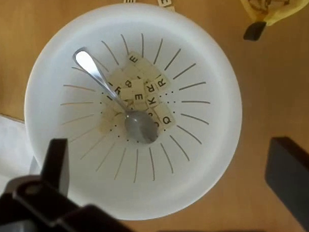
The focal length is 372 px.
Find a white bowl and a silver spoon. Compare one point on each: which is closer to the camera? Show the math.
White bowl: pixel (208, 143), depth ~ 49.6 cm
Silver spoon: pixel (141, 125), depth ~ 57.0 cm
Compare the depths: 49.6 < 57.0
Closer: white bowl
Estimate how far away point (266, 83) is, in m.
0.564
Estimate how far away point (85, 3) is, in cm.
60.8
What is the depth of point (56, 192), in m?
0.113
